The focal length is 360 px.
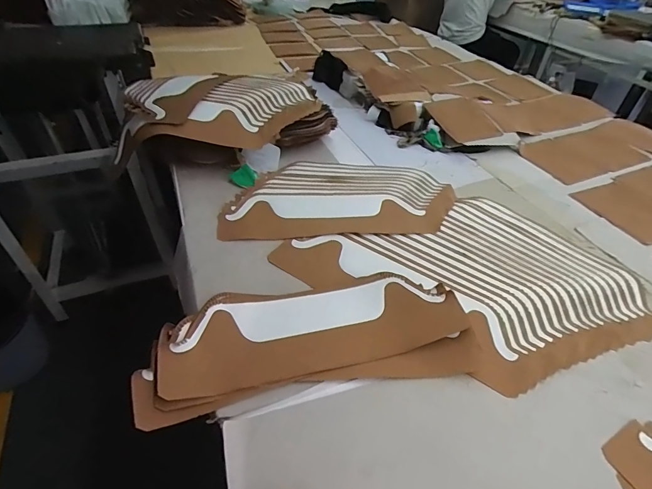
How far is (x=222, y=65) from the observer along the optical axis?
136.9 centimetres

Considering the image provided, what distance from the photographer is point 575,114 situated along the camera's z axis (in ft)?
3.762

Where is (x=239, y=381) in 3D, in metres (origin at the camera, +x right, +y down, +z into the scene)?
(-0.107, 0.168, 0.448)

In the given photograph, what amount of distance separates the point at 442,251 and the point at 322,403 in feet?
1.146

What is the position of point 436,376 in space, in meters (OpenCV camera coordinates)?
(0.143, 0.172, 0.475)

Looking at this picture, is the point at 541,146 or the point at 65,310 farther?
the point at 65,310

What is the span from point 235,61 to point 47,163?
72.8 cm

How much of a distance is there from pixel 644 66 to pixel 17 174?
2964mm

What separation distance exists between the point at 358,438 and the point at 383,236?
0.350 m

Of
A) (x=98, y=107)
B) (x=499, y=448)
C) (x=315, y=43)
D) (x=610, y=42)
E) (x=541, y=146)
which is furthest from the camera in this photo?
(x=610, y=42)

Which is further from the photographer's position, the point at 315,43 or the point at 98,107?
the point at 98,107

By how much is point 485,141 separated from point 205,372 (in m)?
0.872

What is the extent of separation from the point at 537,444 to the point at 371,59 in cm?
112.8

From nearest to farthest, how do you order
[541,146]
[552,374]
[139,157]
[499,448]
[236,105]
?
[499,448]
[552,374]
[236,105]
[541,146]
[139,157]

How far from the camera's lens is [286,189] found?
30.17 inches

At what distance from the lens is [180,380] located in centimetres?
42.7

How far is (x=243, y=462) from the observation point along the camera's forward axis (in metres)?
0.385

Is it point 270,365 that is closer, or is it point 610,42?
point 270,365

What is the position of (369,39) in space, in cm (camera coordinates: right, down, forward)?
(20.4, -96.1, 171.4)

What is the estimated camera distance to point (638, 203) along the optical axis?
80.3 centimetres

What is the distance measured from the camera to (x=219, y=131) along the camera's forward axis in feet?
2.567

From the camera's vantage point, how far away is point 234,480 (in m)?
0.372

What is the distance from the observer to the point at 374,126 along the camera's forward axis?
1.045 m
